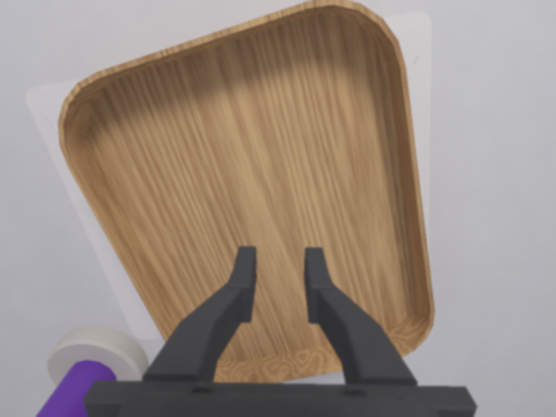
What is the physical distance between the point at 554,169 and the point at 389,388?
25.1 centimetres

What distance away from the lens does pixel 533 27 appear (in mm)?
200

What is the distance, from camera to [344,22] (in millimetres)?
198

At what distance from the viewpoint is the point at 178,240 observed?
0.860 feet

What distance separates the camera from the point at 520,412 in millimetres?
340

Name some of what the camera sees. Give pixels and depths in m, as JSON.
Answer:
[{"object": "tray", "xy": [263, 178], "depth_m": 0.240}]

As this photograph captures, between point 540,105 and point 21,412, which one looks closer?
point 540,105

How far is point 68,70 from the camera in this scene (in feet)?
0.708

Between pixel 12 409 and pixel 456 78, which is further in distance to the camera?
pixel 12 409

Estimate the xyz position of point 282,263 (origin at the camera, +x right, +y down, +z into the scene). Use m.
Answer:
(0.004, 0.047, 0.269)

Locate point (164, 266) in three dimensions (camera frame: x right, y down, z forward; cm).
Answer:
(-9.8, 5.0, 27.3)

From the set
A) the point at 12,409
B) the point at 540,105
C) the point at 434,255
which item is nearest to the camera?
the point at 540,105

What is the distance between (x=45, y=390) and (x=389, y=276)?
380 mm

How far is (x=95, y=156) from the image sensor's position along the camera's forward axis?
234 millimetres

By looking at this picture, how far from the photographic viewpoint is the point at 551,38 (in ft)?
0.664

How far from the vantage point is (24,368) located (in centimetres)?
33.0

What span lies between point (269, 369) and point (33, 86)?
0.971ft

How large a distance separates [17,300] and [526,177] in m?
0.446
